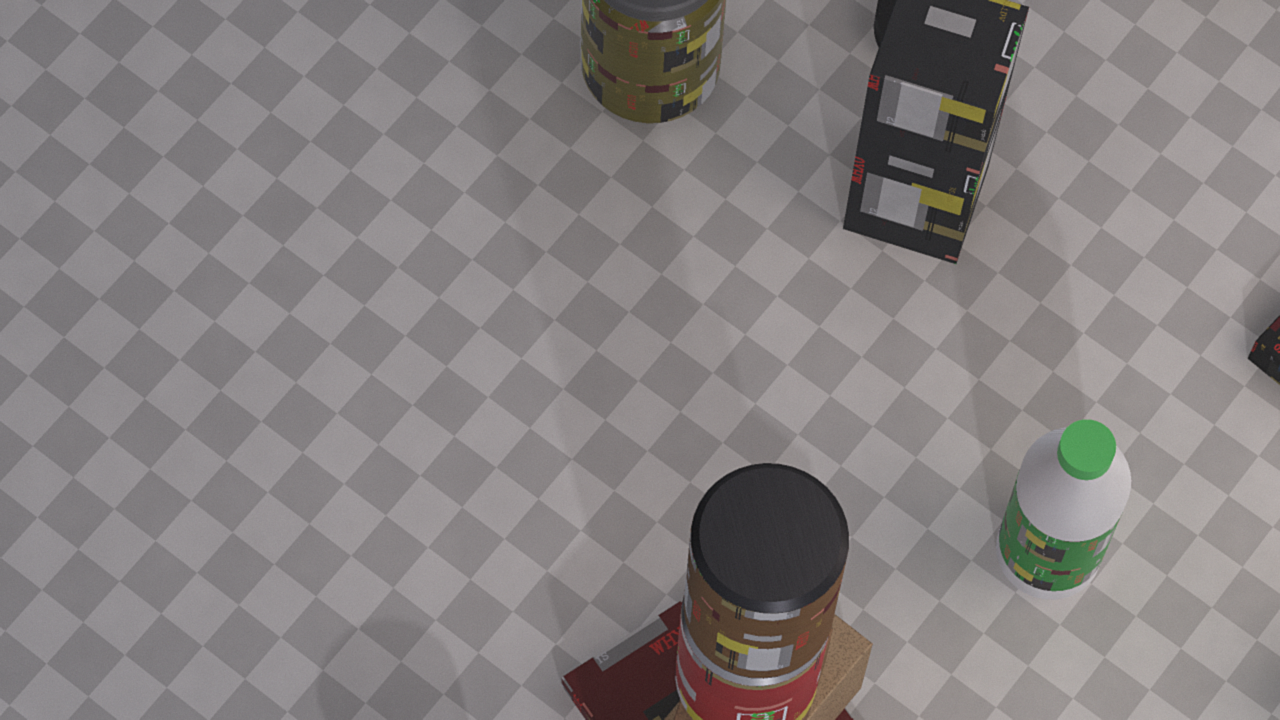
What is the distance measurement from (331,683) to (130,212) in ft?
1.046

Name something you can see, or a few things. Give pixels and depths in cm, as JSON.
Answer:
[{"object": "can", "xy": [764, 569], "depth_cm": 164.5}, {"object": "box", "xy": [932, 121], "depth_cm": 196.2}]

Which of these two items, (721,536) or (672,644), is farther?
(672,644)

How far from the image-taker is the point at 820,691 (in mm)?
1912

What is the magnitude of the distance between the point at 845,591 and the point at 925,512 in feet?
0.222

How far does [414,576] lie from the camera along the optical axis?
2.037m

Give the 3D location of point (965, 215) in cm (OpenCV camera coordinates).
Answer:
(18.8, -8.3, 205.4)

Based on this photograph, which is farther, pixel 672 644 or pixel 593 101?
pixel 593 101

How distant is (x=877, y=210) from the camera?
2.086m

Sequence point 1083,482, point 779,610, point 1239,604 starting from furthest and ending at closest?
point 1239,604
point 1083,482
point 779,610

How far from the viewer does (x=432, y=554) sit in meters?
2.042

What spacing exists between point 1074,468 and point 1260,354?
0.238 m

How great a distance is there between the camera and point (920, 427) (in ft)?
6.817

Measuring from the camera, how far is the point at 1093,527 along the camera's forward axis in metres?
1.931

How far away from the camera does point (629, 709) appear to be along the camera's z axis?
1.993 metres

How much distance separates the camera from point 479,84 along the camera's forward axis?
2.157m

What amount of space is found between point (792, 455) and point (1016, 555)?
0.491ft

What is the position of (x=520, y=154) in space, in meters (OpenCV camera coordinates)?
(-0.072, -0.124, 2.140)
